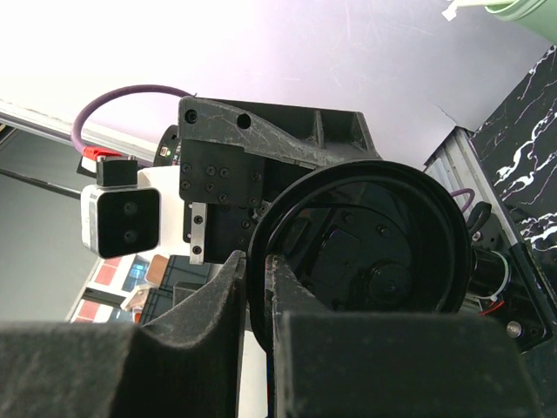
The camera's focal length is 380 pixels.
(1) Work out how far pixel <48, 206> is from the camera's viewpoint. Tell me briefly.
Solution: About 305.8 cm.
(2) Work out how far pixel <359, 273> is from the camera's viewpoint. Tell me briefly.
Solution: About 16.2 cm.
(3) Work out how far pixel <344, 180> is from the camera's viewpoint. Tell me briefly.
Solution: About 14.3 cm.
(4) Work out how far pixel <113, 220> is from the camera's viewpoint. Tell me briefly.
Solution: About 22.4 cm.
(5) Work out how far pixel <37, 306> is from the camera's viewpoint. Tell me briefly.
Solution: About 267.3 cm.
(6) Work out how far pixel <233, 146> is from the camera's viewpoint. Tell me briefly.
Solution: About 21.5 cm.
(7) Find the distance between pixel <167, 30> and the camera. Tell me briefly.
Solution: Looks like 60.9 cm.
